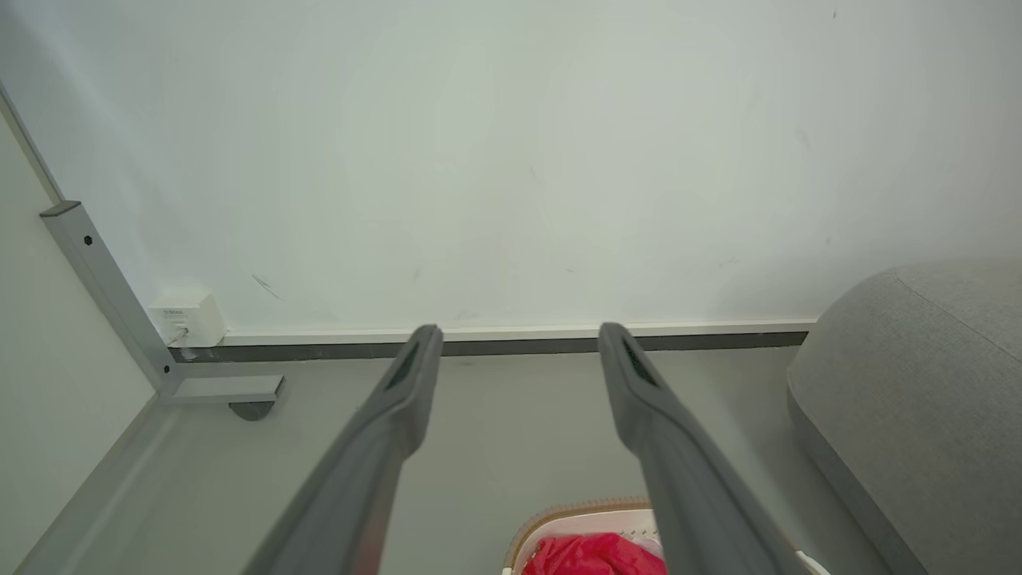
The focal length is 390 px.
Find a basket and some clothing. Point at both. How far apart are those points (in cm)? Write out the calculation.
Basket: at (583, 512), depth ≈ 40.6 cm
Clothing: at (595, 555), depth ≈ 41.0 cm
Offset across the image ≈ 5.2 cm
Depth offset = 41.0 - 40.6 = 0.4 cm
Total distance = sqrt(offset across the image^2 + depth offset^2) = sqrt(5.2^2 + 0.4^2) = 5.2 cm
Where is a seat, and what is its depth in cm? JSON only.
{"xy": [918, 383], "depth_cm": 41.0}
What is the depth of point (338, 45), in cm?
50.5
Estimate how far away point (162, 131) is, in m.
0.548
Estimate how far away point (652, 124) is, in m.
0.580
